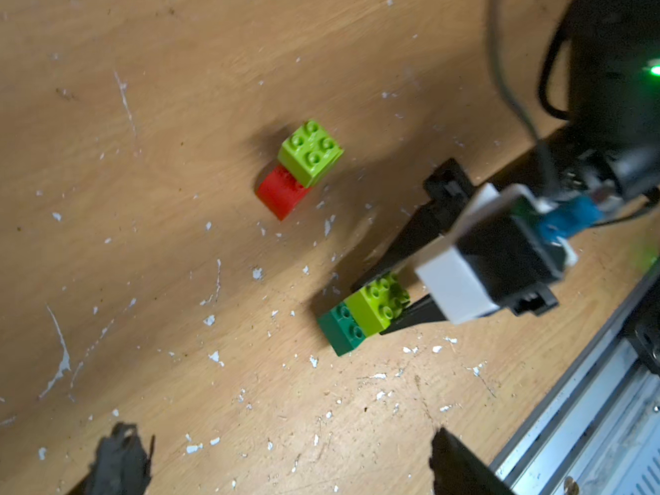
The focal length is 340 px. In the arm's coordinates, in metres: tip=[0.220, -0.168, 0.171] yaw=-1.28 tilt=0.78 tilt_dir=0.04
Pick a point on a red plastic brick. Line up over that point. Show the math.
Red plastic brick: pixel (282, 192)
Where the gripper would land: (229, 397)
Error right in the image ≈ 0.034 m
Error up in the image ≈ 0.145 m
Image right, in the arm's axes = (cos(yaw), sin(yaw)) = (cos(-1.28), sin(-1.28)) = (0.287, -0.958)
Image up, in the arm's axes = (-sin(yaw), cos(yaw)) = (0.958, 0.287)
Move = error right × image right + error up × image up = 0.034 × (0.287, -0.958) + 0.145 × (0.958, 0.287) = (0.149, 0.009) m
Target = tip + move = (0.220, -0.168) + (0.149, 0.009) = (0.369, -0.159) m
Length of the move = √(0.149² + 0.009²) = 0.149 m
Lined up before moving (within 0.02 m)? 0.149 ≥ 0.02, so no
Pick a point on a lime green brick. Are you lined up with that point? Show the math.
Lime green brick: pixel (308, 155)
Where the gripper would land: (229, 397)
Error right in the image ≈ 0.043 m
Error up in the image ≈ 0.153 m
Image right, in the arm's axes = (cos(yaw), sin(yaw)) = (cos(-1.28), sin(-1.28)) = (0.287, -0.958)
Image up, in the arm's axes = (-sin(yaw), cos(yaw)) = (0.958, 0.287)
Move = error right × image right + error up × image up = 0.043 × (0.287, -0.958) + 0.153 × (0.958, 0.287) = (0.159, 0.003) m
Target = tip + move = (0.220, -0.168) + (0.159, 0.003) = (0.379, -0.165) m
Length of the move = √(0.159² + 0.003²) = 0.159 m
Lined up (within 0.02 m)? 0.159 ≥ 0.02, so no
